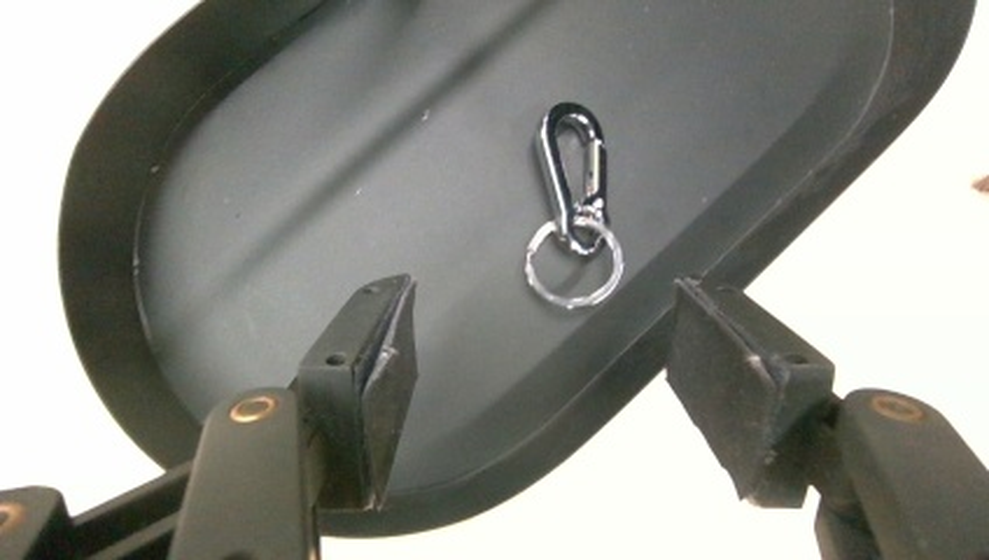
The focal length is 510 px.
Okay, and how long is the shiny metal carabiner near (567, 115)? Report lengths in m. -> 0.049m
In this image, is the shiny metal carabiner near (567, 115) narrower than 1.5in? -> yes
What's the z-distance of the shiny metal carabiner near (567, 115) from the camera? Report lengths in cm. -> 16.8cm
